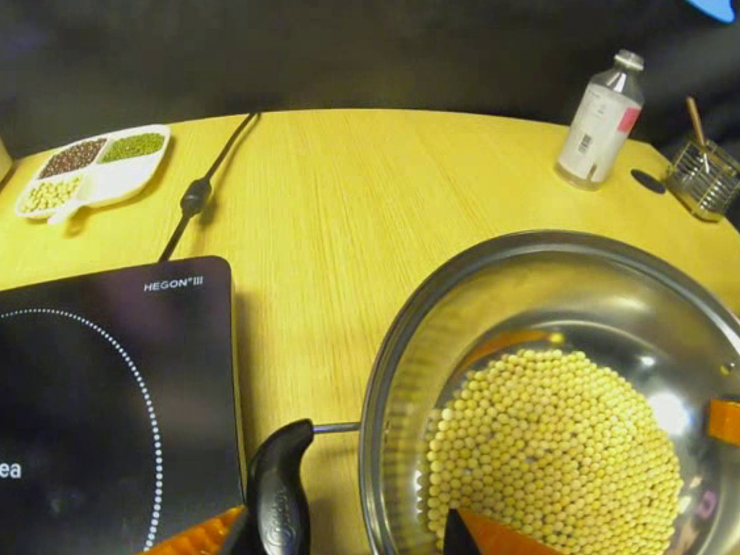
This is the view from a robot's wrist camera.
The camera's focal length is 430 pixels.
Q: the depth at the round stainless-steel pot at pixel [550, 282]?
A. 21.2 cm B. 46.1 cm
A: A.
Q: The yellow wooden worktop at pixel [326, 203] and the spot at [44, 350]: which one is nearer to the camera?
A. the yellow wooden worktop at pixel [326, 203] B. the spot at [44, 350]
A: B.
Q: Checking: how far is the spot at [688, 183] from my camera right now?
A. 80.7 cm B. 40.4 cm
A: B.
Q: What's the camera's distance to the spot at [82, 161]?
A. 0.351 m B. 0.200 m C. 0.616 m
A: A.
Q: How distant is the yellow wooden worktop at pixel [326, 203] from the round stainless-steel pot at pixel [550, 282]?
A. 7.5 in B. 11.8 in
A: A.
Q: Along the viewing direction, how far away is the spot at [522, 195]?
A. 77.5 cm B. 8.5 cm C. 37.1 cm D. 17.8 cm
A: C.
